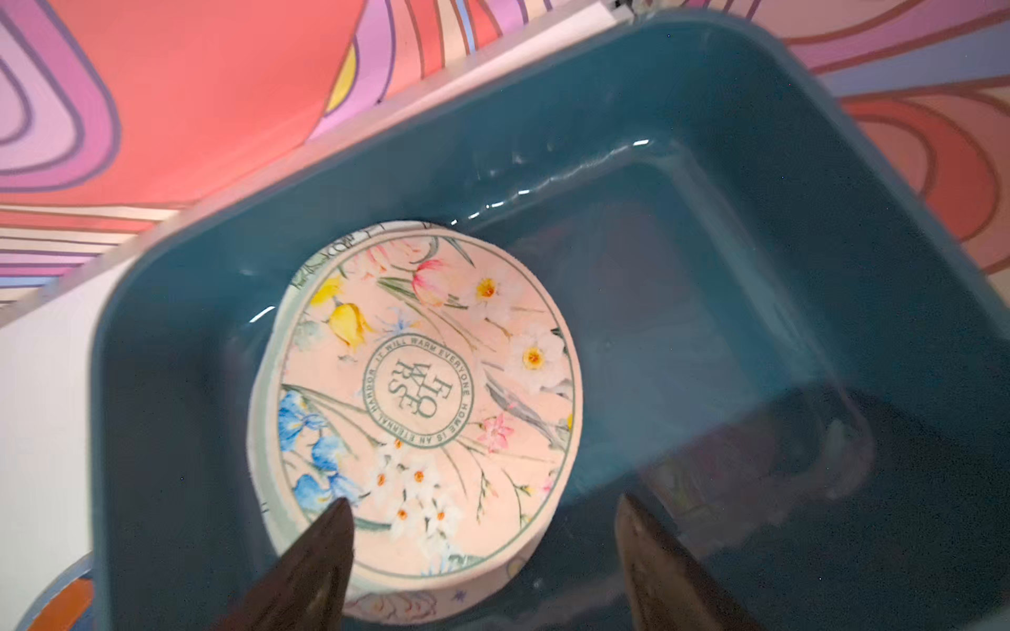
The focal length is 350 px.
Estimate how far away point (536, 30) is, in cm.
27.8
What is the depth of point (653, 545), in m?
0.075
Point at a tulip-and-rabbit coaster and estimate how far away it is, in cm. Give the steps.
Position in the image: (415, 408)
Edges: (256, 379), (568, 474)
Apparent span = sqrt((568 - 256)**2 + (474 - 379)**2) = 326 px
Actual span ~ 19.2 cm
Depth = focal length * actual span / apparent span = 350 * 19.2 / 326 = 20.6 cm
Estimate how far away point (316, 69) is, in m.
0.263
